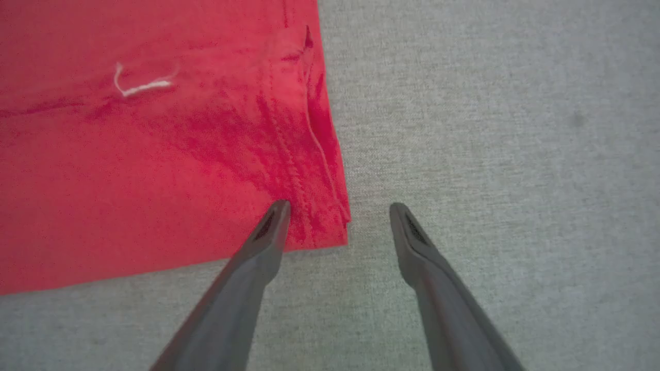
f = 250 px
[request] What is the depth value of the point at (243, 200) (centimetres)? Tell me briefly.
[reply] 10.9 cm or so.
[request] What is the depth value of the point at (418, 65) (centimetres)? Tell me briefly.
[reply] Estimated at 12.1 cm.
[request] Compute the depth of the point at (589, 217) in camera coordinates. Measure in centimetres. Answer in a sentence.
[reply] That's 11.5 cm.
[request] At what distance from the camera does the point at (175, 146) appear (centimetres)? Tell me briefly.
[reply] 11.0 cm or so.
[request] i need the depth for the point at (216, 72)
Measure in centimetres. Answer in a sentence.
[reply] It's roughly 10.5 cm from the lens.
